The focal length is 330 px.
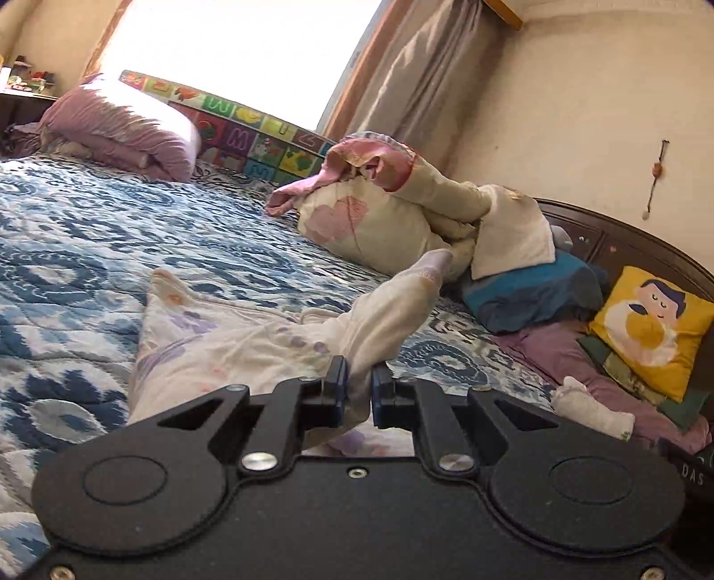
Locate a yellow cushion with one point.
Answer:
(651, 330)

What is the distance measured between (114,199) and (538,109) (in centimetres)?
190.4

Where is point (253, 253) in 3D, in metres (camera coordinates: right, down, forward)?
(-0.213, -0.070, 0.649)

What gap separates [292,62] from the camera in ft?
4.979

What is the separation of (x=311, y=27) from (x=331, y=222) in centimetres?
138.4

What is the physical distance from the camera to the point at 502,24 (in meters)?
1.656

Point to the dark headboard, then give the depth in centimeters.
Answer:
(624, 241), 91.3 centimeters

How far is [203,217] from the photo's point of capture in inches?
29.59

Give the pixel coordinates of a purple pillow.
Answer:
[120, 130]

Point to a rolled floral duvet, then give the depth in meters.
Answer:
(383, 214), 0.904 meters

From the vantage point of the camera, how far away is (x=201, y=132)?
139.7cm

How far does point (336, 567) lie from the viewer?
3.6cm

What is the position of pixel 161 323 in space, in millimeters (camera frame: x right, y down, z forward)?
(-179, 32, 263)

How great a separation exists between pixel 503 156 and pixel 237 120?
1411mm

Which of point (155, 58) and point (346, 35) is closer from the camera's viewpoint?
point (155, 58)

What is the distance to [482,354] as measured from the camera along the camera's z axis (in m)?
0.653

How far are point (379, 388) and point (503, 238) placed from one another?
1.021m

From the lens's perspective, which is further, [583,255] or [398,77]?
[398,77]

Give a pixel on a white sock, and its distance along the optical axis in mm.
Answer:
[593, 411], 456 mm

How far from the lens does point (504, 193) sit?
3.427 feet

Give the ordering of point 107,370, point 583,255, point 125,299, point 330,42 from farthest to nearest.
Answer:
point 330,42
point 583,255
point 125,299
point 107,370

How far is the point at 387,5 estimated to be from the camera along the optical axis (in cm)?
149.0
